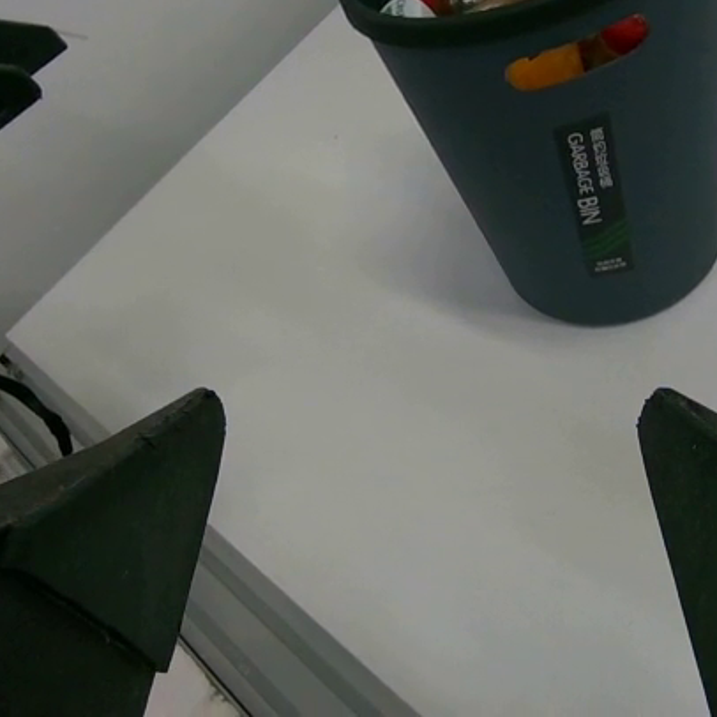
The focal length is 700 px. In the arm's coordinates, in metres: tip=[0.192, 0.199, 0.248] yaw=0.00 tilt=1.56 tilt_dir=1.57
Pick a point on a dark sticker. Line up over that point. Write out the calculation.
Dark sticker: pixel (594, 198)
Where the gripper would land: (628, 670)
Offset right in the image ≈ 0.039 m (measured in the arm's xy plane; from this camera angle, the point appears left of the landing spot)
Offset up in the image ≈ 0.188 m
Image right, in the arm's axes = (cos(yaw), sin(yaw)) = (cos(0.00), sin(0.00)) = (1.000, 0.000)
Image up, in the arm's axes = (-sin(yaw), cos(yaw)) = (0.000, 1.000)
Move = offset right * image right + offset up * image up = 0.039 * (1.000, 0.000) + 0.188 * (0.000, 1.000) = (0.039, 0.188) m
Goal = tip + move = (0.192, 0.199) + (0.039, 0.188) = (0.231, 0.387) m
Length of the move = sqrt(0.039^2 + 0.188^2) = 0.192 m
Lined up before the move (within 0.02 m)? 0.192 >= 0.02, so no
